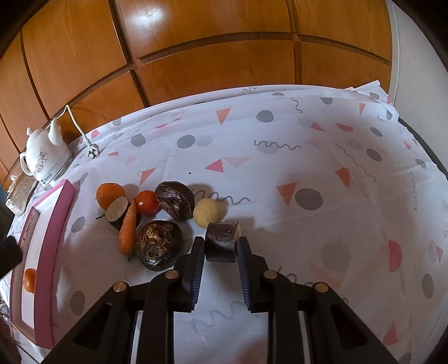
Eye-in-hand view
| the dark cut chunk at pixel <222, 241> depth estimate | 0.117 meters |
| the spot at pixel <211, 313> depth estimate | 0.109 meters |
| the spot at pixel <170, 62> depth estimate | 0.292 meters |
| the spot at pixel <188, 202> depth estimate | 0.155 meters |
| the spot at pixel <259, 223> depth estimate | 0.155 meters |
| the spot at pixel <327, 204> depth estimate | 0.151 meters |
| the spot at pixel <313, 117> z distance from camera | 0.251 meters |
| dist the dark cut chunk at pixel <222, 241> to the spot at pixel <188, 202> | 0.055 meters |
